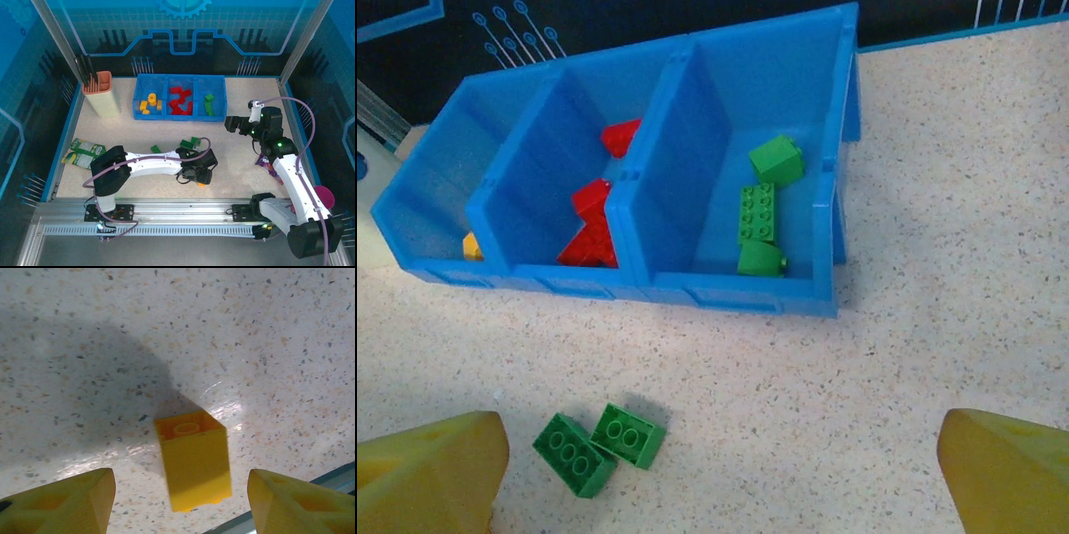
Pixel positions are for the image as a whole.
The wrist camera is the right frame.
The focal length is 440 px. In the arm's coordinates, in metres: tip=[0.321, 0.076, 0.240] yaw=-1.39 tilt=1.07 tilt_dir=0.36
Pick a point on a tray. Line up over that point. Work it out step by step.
Tray: at (724, 295)
Spot straight below the gripper: (833, 512)
Error right in the image ≈ -0.054 m
Error up in the image ≈ 0.142 m
Image right, in the arm's axes = (cos(yaw), sin(yaw)) = (cos(-1.39), sin(-1.39)) = (0.180, -0.984)
Image up, in the arm's axes = (-sin(yaw), cos(yaw)) = (0.984, 0.180)
Move = error right × image right + error up × image up = -0.054 × (0.180, -0.984) + 0.142 × (0.984, 0.180) = (0.130, 0.079) m
New position = tip + move = (0.321, 0.076) + (0.130, 0.079) = (0.451, 0.155) m
Length of the move = √(0.130² + 0.079²) = 0.152 m
Already lined up (within 0.02 m)? 0.152 ≥ 0.02, so no
